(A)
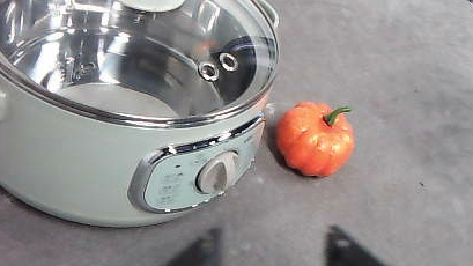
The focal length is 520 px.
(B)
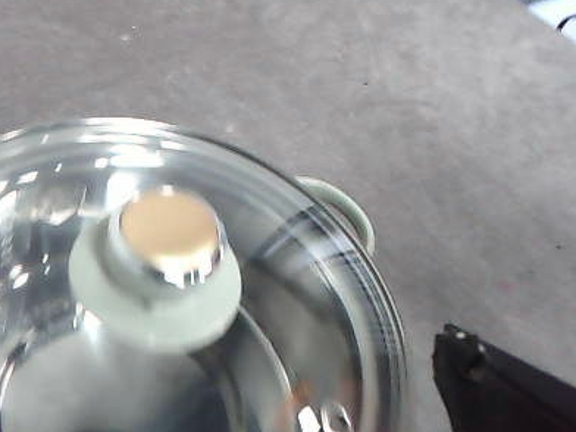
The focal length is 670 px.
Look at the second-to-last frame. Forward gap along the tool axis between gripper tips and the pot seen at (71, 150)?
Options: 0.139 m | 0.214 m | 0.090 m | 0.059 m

0.214 m

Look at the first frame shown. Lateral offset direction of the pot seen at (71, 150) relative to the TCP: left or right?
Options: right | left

left

